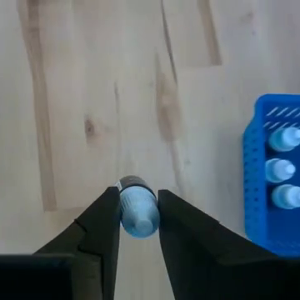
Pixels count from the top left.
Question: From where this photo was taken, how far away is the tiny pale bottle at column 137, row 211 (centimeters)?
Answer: Approx. 10 centimeters

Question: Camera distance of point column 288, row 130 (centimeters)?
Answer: Approx. 20 centimeters

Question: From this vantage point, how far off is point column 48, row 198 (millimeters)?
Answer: Approx. 224 millimeters

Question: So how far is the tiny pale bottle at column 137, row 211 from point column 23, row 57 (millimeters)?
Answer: Approx. 217 millimeters

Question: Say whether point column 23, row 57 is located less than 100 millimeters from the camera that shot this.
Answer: Nope

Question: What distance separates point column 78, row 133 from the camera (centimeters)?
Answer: Approx. 24 centimeters

